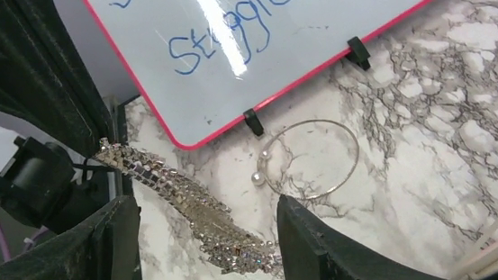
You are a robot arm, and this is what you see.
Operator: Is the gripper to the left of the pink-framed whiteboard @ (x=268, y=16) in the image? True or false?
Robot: True
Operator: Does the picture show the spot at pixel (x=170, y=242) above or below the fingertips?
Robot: Below
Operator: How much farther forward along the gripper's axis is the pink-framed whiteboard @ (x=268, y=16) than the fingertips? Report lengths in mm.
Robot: 349
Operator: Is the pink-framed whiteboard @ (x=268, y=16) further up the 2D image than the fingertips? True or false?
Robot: True
